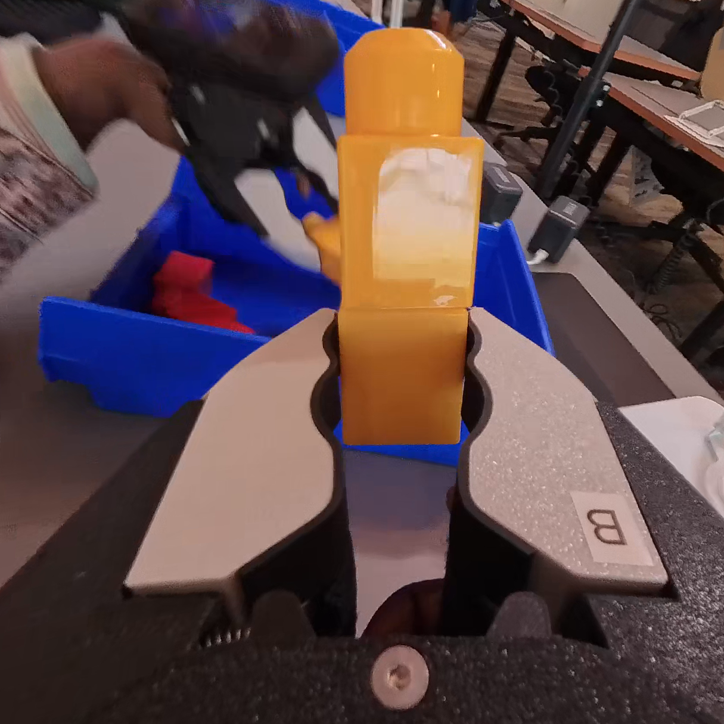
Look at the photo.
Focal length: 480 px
When the spot at (x=581, y=160) and the spot at (x=292, y=551) are compared by camera distance, the farther is the spot at (x=581, y=160).
The distance between the lens and the spot at (x=517, y=151) is 2973 mm.
From the viewpoint of this photo, the spot at (x=131, y=507) is 77 mm away.
In camera coordinates, the spot at (x=379, y=301) has a depth of 112 mm.
The estimated depth of the spot at (x=261, y=316) from the camera is 410 mm.
